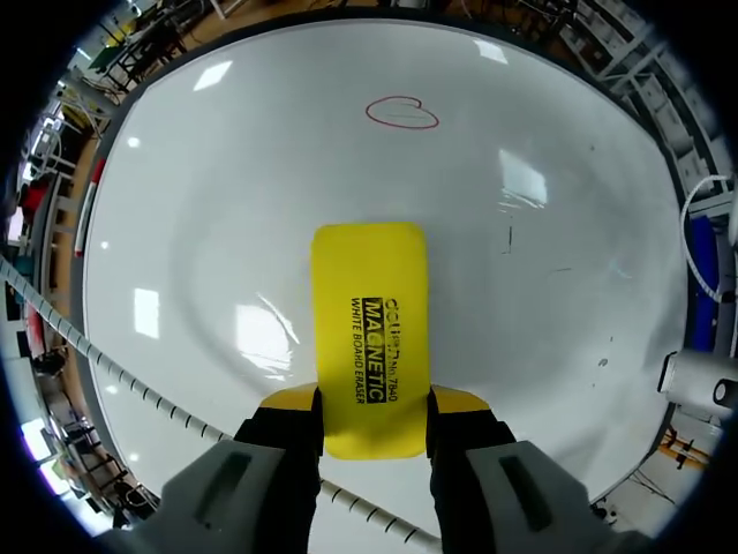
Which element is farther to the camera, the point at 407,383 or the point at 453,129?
the point at 453,129

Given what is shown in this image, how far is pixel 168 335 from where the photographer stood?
0.424ft

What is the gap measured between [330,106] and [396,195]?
83 millimetres

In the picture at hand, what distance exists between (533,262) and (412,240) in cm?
9.1

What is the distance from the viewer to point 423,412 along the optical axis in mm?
89

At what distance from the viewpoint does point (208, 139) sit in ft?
0.438

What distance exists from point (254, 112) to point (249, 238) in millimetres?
103

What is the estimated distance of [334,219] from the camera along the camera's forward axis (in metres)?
0.131

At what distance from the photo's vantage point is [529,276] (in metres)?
0.129

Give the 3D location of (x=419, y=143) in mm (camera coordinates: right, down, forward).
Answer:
(27, -86, 132)

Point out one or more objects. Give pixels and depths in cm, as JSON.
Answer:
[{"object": "eraser", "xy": [369, 339], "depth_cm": 9.0}, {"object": "whiteboard", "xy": [197, 231], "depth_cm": 13.1}]

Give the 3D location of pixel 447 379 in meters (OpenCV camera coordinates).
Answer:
(0.042, 0.055, 0.127)

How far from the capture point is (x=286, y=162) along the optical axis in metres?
0.132

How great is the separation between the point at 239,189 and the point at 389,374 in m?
0.140

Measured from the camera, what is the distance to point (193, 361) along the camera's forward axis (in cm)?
12.9

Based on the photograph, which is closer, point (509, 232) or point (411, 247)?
point (411, 247)

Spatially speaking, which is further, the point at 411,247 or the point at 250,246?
the point at 250,246

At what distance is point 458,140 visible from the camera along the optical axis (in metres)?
0.132
